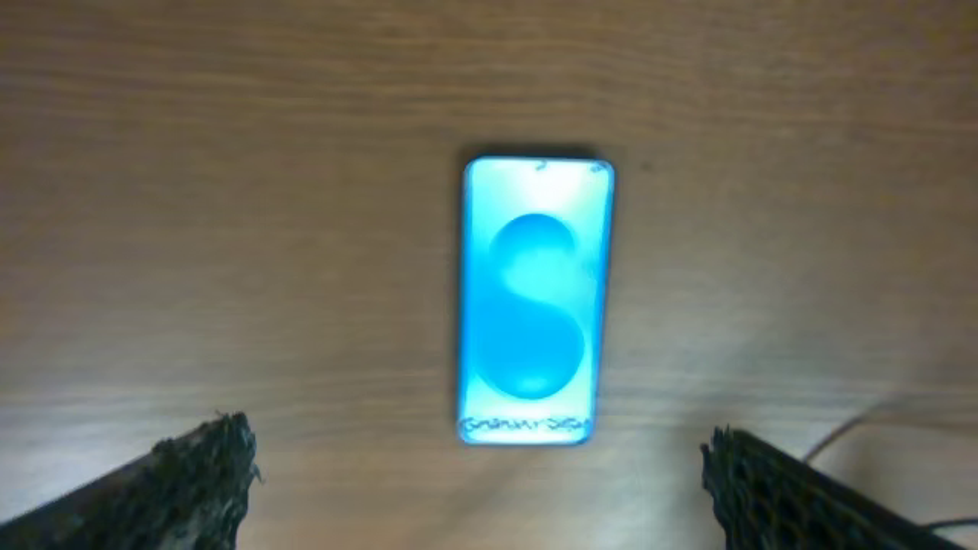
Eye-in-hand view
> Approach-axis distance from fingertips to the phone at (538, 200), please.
Looks like 16.9 cm.
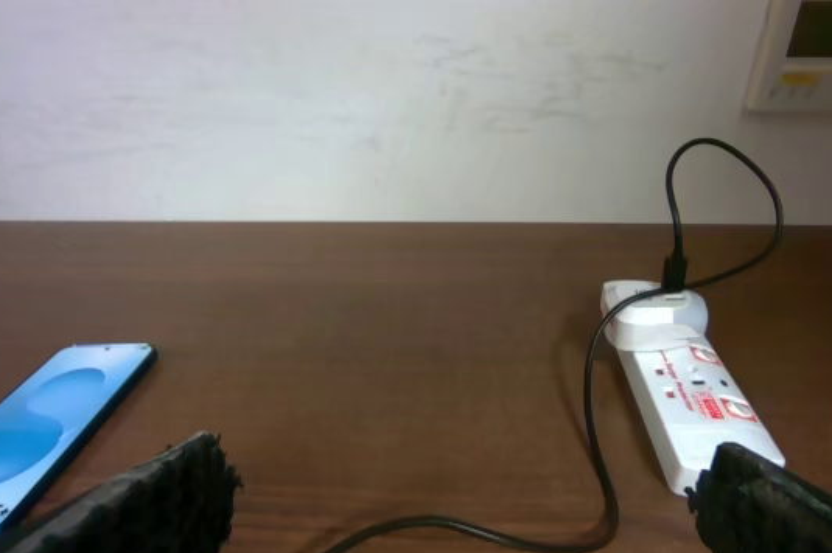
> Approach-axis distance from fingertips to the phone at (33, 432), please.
Looks like 17.0 cm.
